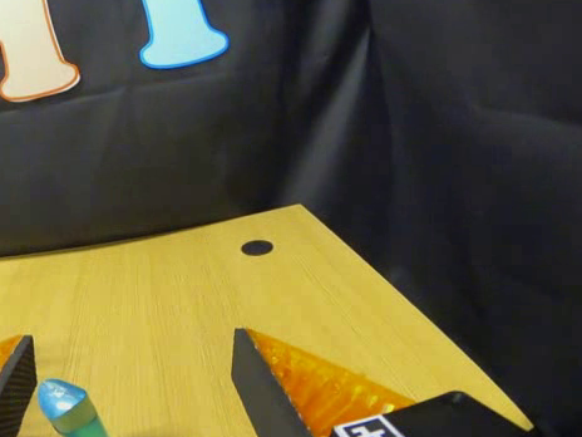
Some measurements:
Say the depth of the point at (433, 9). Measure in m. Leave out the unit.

0.681

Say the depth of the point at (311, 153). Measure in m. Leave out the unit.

0.861

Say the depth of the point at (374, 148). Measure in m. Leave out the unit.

0.910

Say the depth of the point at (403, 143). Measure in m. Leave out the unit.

0.894

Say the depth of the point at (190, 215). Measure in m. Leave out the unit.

0.788

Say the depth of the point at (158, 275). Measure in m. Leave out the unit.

0.639

